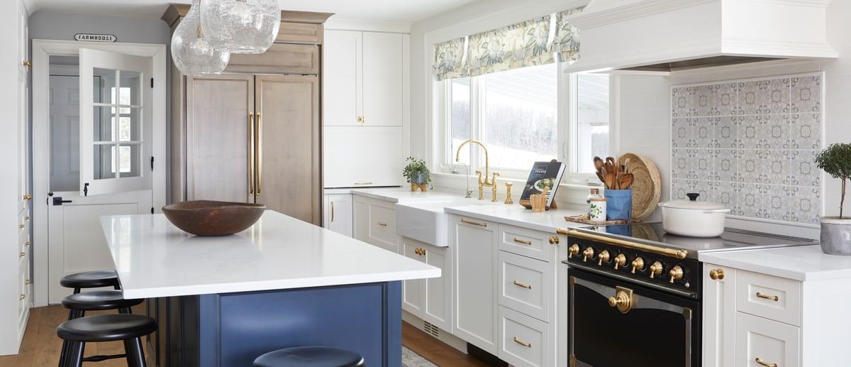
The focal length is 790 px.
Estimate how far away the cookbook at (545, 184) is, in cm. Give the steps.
Endpoints: (548, 161), (530, 209)
Physical span ≈ 30.2 cm
Apparent span = √((548 − 530)² + (209 − 161)²) = 51 px
Distance = focal length × physical span ÷ apparent span = 790 × 30.2 ÷ 51 = 467.8 cm
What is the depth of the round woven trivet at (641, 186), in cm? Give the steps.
Endpoints: (629, 152), (645, 218)
Physical span ≈ 34.8 cm
Apparent span = √((645 − 629)² + (218 − 152)²) = 68 px
Distance = focal length × physical span ÷ apparent span = 790 × 34.8 ÷ 68 = 404.3 cm
